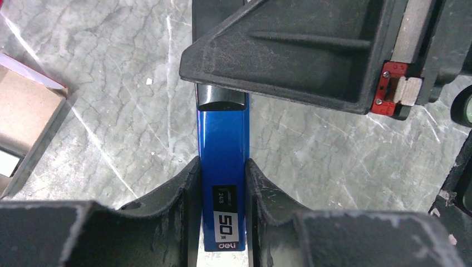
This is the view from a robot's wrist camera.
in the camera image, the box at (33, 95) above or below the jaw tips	Above.
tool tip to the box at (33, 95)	12.5 cm.
